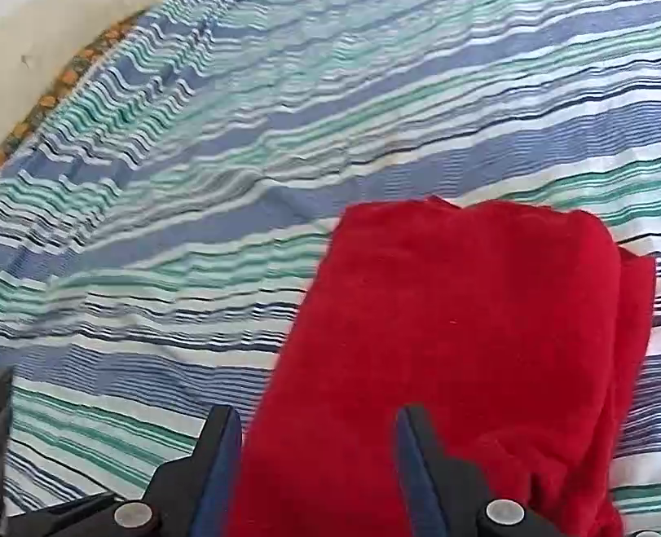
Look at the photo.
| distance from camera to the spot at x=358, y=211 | 35 centimeters |
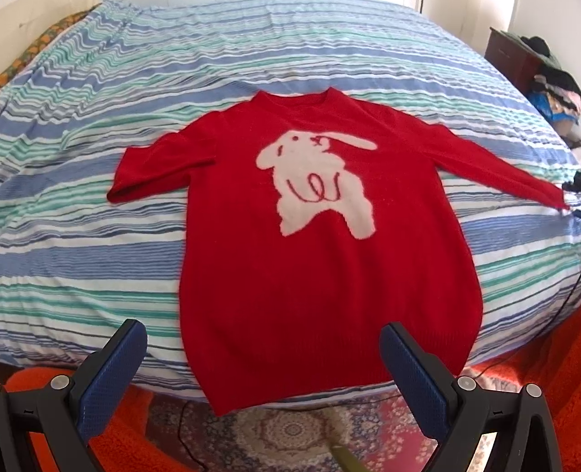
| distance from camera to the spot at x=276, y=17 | 85 centimeters |
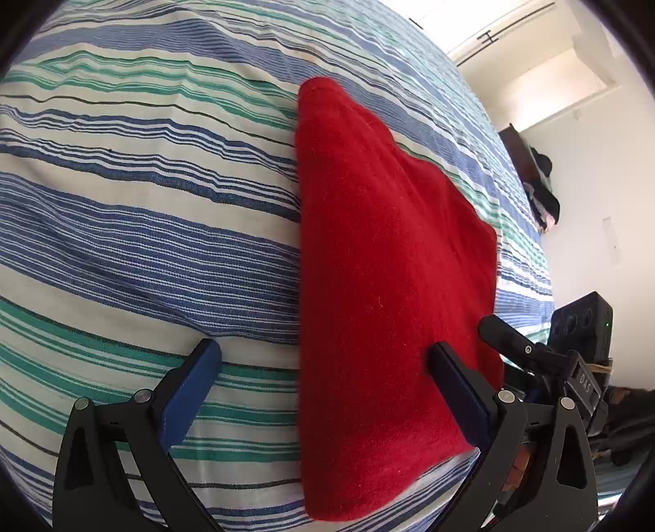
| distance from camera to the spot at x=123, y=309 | 8 centimeters |
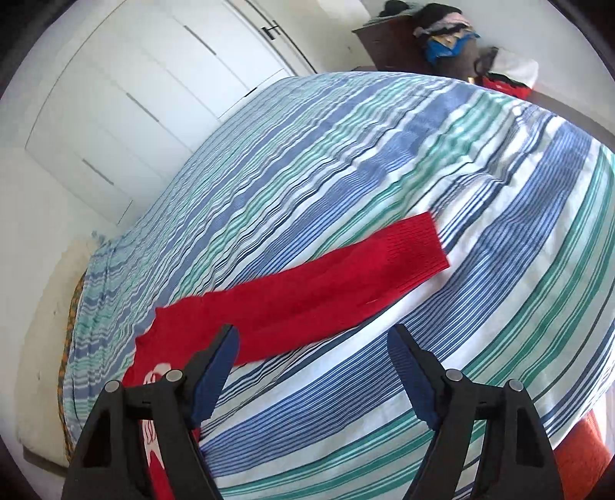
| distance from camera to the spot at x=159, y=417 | 5 centimeters |
